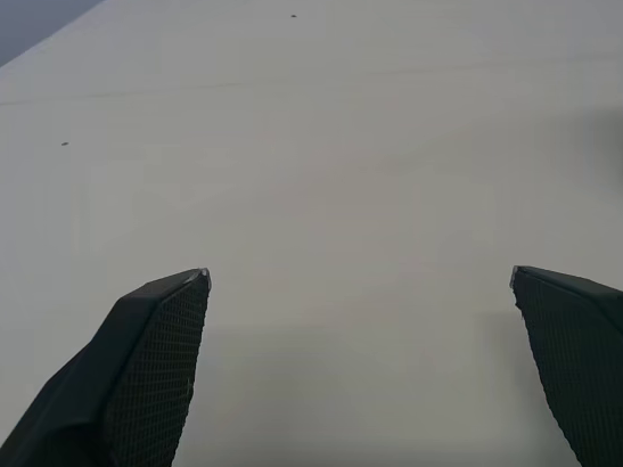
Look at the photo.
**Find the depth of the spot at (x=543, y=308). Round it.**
about 0.09 m

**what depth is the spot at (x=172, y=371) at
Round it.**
about 0.08 m

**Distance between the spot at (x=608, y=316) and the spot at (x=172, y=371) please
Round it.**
about 0.07 m

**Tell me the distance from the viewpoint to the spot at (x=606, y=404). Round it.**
about 0.07 m

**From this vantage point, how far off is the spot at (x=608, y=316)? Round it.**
about 0.07 m

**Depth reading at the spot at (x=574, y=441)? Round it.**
about 0.08 m

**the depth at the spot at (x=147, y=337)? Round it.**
about 0.07 m

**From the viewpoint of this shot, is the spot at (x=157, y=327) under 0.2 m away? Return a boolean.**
true

